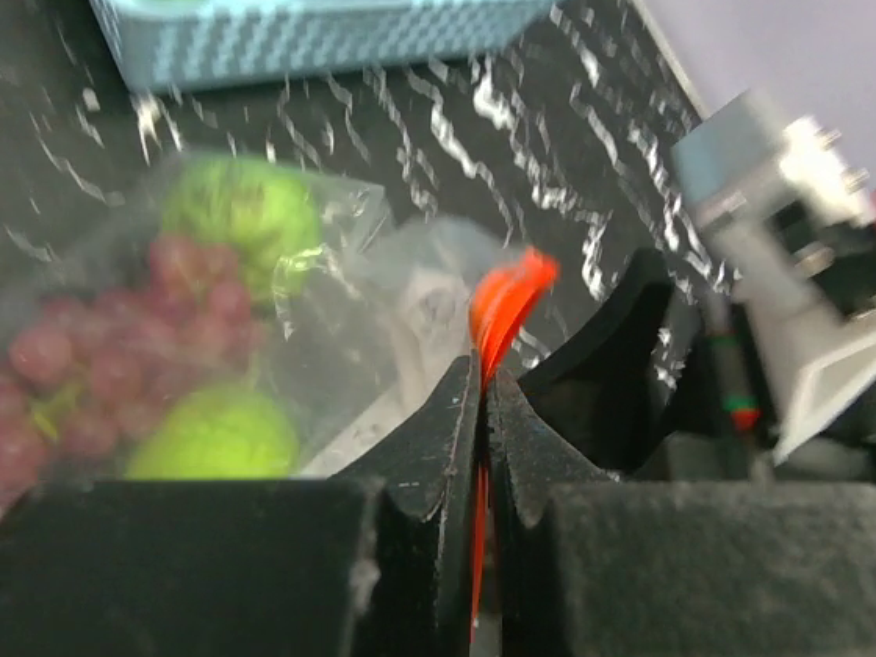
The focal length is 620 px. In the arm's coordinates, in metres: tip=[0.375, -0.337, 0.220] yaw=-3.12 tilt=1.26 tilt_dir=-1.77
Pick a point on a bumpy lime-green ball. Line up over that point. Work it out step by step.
Bumpy lime-green ball: at (227, 432)
Spot straight below the gripper: (289, 431)
Error right in the picture ~ -0.027 m
Error up in the picture ~ -0.002 m
Picture right, in the arm's axes = (cos(yaw), sin(yaw)) = (cos(-3.12), sin(-3.12)) = (-1.000, -0.022)
Picture up, in the arm's axes = (-sin(yaw), cos(yaw)) = (0.022, -1.000)
Move = error right * picture right + error up * picture up = -0.027 * (-1.000, -0.022) + (-0.002) * (0.022, -1.000) = (0.027, 0.003) m
New position = tip + move = (0.375, -0.337) + (0.027, 0.003) = (0.402, -0.334) m
Length of the move = sqrt(0.027**2 + 0.003**2) = 0.027 m
Lined up already (within 0.02 m)? 0.027 >= 0.02, so no
